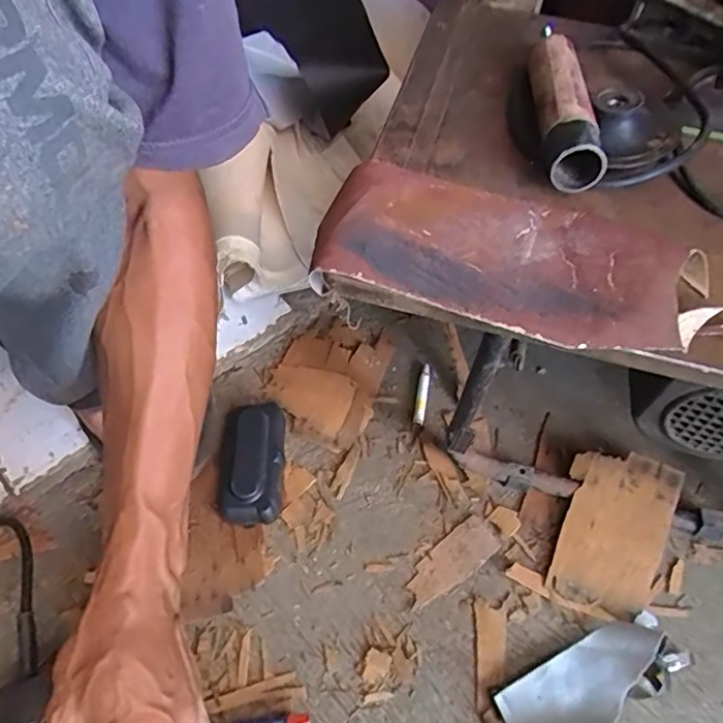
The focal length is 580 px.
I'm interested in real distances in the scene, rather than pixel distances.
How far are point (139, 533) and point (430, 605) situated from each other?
237mm

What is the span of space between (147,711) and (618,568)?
362 millimetres

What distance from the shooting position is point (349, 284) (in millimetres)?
321

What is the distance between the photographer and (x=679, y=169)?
368mm

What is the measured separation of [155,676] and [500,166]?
1.205 feet

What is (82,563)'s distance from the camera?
461mm

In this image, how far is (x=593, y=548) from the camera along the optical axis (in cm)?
47.7

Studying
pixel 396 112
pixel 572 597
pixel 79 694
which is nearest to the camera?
pixel 79 694

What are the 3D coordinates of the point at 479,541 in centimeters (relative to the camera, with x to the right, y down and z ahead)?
(9.9, 15.1, 48.3)

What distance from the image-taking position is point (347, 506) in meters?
0.50

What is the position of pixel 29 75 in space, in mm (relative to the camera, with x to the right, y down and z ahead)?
(-98, -84, 170)

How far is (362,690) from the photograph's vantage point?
42.3cm

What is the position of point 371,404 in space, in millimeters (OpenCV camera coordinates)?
(9, 41, 548)

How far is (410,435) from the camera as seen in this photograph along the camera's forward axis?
1.760 ft

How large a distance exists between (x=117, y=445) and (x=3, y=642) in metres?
0.22

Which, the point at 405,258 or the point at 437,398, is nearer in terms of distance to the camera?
the point at 405,258

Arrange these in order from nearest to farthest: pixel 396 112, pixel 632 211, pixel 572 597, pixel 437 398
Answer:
1. pixel 632 211
2. pixel 396 112
3. pixel 572 597
4. pixel 437 398

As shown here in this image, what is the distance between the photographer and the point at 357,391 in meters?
0.55

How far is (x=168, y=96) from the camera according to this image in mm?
263

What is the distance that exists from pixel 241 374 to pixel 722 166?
1.420 ft

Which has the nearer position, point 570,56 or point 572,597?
point 570,56

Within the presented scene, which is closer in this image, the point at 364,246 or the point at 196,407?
the point at 364,246

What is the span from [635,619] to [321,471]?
280 millimetres
